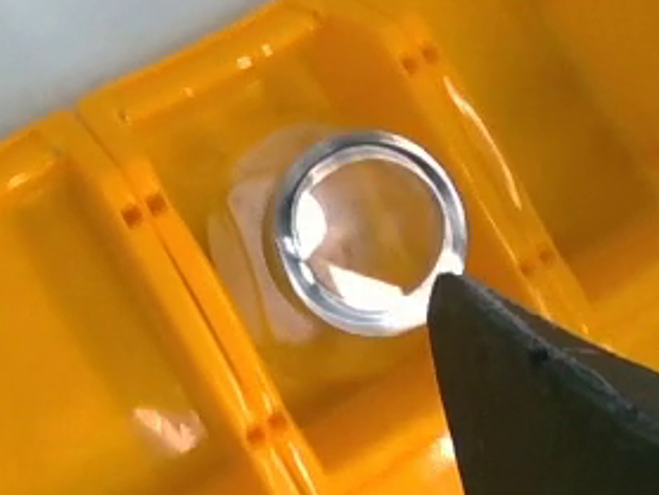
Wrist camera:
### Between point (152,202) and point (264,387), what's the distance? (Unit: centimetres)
7.7 centimetres

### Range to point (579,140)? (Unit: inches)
18.1 inches

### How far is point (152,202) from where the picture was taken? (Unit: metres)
0.329 metres

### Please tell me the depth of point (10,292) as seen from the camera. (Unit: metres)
0.379 metres

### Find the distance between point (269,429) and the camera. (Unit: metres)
0.331 metres

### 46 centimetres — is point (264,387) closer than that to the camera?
yes

